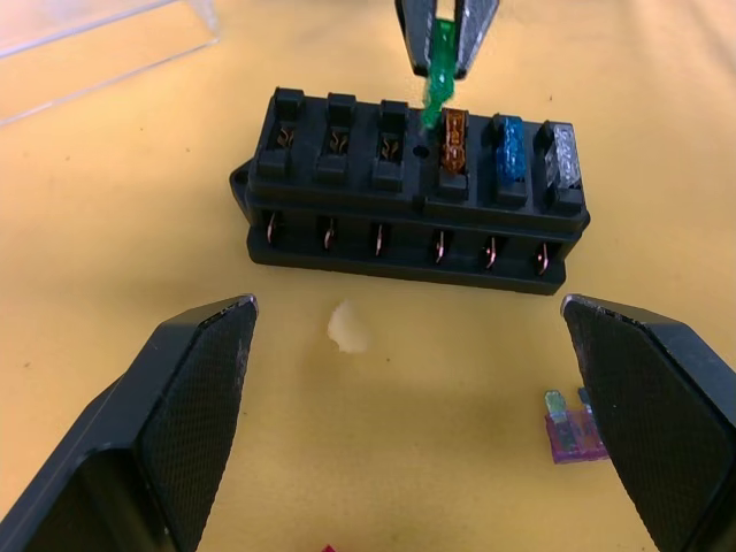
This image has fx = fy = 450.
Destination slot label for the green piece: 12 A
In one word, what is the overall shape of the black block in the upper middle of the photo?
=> Rectangular
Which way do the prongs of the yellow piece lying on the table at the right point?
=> The piece is purple, not yellow; its prongs point upwards.
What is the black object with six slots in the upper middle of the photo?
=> A fuse holder
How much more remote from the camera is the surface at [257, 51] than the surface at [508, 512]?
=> Close to 77 mm.
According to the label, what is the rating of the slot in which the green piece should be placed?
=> 12 A
